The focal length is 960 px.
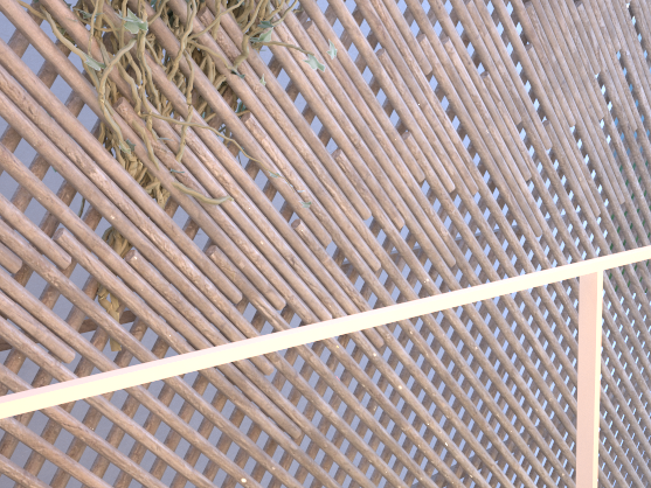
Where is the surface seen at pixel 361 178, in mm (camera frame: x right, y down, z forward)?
(97, -163, 2849)

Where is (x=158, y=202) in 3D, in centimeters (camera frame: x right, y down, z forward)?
(-38, -9, 232)

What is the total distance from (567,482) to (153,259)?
222 centimetres

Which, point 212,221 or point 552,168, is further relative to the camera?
point 552,168

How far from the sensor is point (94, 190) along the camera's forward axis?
2156mm

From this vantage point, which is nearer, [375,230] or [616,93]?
[375,230]

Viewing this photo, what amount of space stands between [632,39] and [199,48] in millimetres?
2117

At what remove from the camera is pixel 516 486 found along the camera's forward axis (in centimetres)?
361

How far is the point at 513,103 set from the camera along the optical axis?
11.1 ft

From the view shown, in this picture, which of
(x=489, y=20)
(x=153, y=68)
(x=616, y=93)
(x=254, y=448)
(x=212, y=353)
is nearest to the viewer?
(x=212, y=353)

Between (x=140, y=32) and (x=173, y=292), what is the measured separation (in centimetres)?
53

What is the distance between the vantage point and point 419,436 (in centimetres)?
303

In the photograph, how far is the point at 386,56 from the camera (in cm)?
290

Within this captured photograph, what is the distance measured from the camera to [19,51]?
212cm

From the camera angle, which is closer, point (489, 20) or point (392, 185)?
point (392, 185)

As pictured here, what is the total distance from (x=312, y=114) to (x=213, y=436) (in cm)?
179

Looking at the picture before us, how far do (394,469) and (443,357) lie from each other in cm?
42

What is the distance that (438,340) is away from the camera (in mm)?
3129

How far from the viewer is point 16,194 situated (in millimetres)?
2097

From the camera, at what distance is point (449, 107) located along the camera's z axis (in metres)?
3.26

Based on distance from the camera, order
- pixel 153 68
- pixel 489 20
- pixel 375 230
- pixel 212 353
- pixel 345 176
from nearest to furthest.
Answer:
pixel 212 353 → pixel 153 68 → pixel 345 176 → pixel 375 230 → pixel 489 20

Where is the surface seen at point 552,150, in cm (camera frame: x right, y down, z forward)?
(78, -29, 363)

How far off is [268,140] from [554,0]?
1.42m
